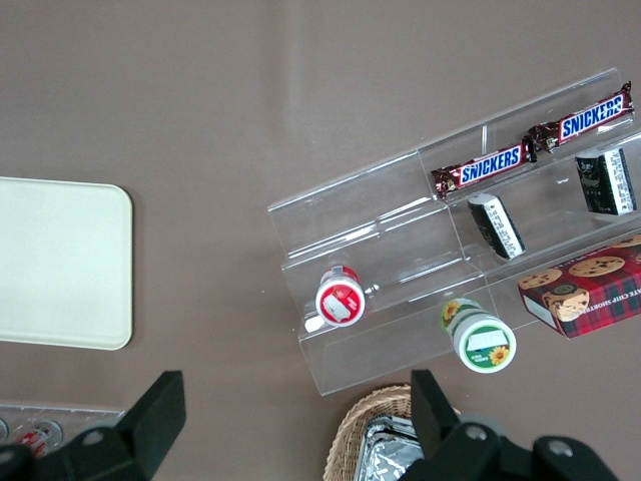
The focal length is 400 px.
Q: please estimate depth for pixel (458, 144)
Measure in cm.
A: 55.6 centimetres
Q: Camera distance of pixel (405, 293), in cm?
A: 58.5 centimetres
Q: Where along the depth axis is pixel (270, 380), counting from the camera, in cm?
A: 62.0 centimetres
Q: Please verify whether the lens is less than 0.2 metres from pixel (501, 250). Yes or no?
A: no
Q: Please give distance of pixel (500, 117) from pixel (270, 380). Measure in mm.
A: 512 millimetres
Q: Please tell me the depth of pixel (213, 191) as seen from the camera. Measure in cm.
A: 58.2 centimetres
